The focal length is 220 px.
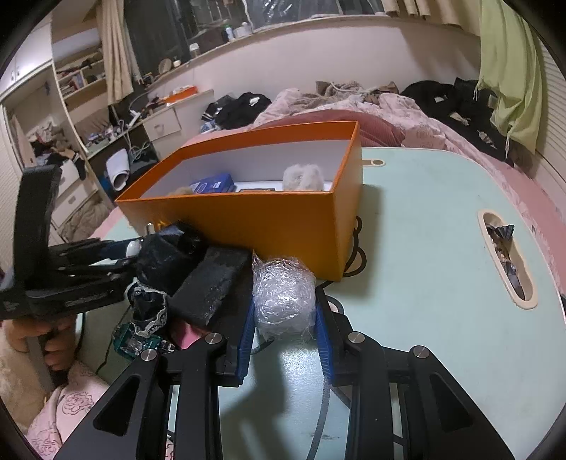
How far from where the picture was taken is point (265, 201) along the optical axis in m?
0.121

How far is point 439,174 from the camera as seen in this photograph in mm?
206

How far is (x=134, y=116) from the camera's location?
4.696 feet

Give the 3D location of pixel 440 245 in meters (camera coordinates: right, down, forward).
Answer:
(0.128, 0.004, 0.142)

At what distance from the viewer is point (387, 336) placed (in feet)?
0.363

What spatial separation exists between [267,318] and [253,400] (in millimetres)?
58

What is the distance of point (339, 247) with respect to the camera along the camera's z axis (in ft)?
0.427

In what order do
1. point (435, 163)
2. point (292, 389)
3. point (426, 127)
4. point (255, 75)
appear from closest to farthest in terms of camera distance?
point (292, 389) → point (435, 163) → point (426, 127) → point (255, 75)

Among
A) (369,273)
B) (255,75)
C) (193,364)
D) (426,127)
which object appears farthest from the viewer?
(255,75)

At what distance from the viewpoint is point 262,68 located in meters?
1.008

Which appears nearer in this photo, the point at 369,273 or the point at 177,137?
the point at 369,273

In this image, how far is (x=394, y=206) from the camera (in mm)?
191

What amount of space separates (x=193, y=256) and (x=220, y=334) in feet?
0.321

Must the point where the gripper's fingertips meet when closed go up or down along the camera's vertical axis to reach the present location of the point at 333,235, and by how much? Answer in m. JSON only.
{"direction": "up", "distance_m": 0.039}

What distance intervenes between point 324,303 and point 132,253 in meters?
0.157

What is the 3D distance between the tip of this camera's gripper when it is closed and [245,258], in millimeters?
40

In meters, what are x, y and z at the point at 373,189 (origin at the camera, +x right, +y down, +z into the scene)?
(0.101, -0.056, 0.221)

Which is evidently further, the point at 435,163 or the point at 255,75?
the point at 255,75

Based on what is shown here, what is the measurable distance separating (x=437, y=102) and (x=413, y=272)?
112.0 cm

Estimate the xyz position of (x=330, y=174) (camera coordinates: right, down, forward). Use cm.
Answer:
(5.3, -7.2, 22.7)

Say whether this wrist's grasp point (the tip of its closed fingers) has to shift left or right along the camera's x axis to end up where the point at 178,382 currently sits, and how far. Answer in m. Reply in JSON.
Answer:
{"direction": "left", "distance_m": 0.037}

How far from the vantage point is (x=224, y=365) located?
63 millimetres

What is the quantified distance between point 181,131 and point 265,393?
165.0cm

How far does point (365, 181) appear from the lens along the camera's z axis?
0.775 feet

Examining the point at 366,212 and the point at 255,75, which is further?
the point at 255,75

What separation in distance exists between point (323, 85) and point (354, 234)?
115.2 cm

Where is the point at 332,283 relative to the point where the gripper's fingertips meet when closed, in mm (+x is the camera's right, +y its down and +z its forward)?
(35, -5, 23)
